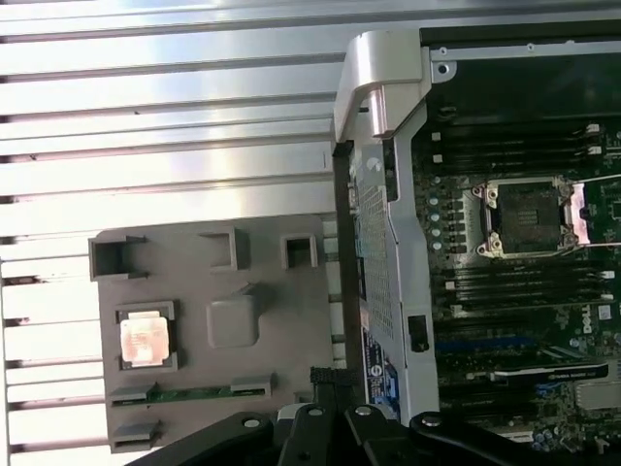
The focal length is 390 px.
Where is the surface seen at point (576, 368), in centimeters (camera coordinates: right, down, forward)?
(20.1, 9.8, 28.6)

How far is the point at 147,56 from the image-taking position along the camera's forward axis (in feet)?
1.24

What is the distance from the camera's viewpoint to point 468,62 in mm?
216

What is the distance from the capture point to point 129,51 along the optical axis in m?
0.38

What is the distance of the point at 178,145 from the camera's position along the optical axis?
1.236 ft

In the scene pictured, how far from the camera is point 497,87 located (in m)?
0.27

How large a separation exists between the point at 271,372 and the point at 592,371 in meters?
0.26

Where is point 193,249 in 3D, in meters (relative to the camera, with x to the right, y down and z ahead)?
(-0.112, 0.011, 0.366)

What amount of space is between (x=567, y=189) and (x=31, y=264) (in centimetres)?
51.8

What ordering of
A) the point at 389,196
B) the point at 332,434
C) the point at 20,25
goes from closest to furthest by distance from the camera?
the point at 332,434 → the point at 389,196 → the point at 20,25

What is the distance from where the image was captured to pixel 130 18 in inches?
14.95

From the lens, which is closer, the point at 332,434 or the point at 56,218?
the point at 332,434

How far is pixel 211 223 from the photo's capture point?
0.37 m

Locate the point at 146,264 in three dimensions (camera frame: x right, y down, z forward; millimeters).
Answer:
(-157, 26, 365)

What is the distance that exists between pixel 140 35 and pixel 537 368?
46.4 cm

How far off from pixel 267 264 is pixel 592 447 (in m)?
0.35

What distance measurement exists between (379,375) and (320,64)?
30.6 cm

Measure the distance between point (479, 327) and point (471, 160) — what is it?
0.16 m

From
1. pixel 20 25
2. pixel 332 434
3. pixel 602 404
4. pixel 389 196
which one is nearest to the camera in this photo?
pixel 332 434

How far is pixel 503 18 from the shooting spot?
15.16 inches

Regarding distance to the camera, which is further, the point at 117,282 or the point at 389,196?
the point at 117,282

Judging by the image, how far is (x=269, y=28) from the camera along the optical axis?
0.38 meters

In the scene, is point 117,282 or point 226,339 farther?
point 117,282
